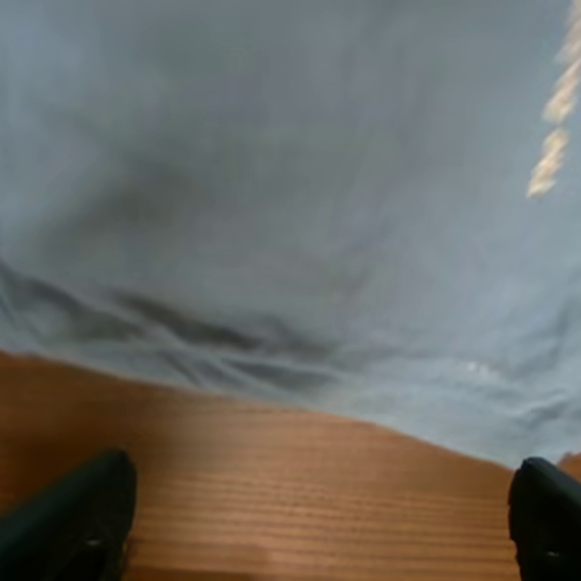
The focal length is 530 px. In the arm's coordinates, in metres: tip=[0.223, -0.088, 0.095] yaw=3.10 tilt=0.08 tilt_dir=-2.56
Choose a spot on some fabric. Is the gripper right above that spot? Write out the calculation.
Fabric: pixel (447, 218)
Spot straight below the gripper: (306, 267)
Error right in the picture ≈ 0.050 m
Error up in the picture ≈ 0.018 m
Picture right, in the arm's axes = (cos(yaw), sin(yaw)) = (cos(3.10), sin(3.10)) = (-0.999, 0.042)
Picture up, in the arm's axes = (-sin(yaw), cos(yaw)) = (-0.042, -0.999)
Move = error right × picture right + error up × picture up = 0.050 × (-0.999, 0.042) + 0.018 × (-0.042, -0.999) = (-0.051, -0.016) m
Goal = tip + move = (0.223, -0.088) + (-0.051, -0.016) = (0.172, -0.104) m
Distance to move = √((-0.051)² + (-0.016)²) = 0.053 m
Lined up (within 0.02 m)? 0.053 ≥ 0.02, so no
